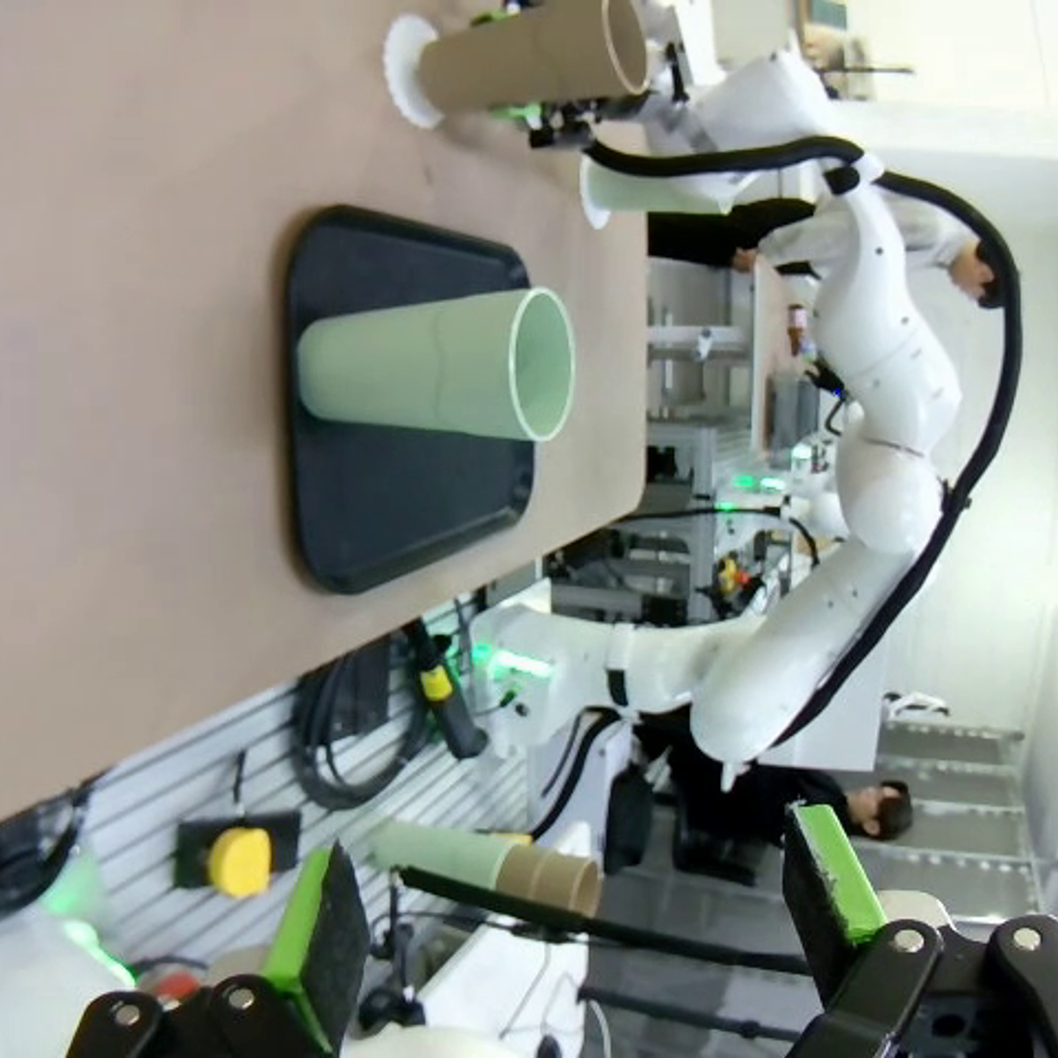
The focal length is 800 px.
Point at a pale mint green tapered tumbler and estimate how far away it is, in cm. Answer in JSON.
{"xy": [479, 364], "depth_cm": 41.5}
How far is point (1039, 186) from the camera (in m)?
3.431
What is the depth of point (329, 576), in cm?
52.8
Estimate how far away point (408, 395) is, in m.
0.447
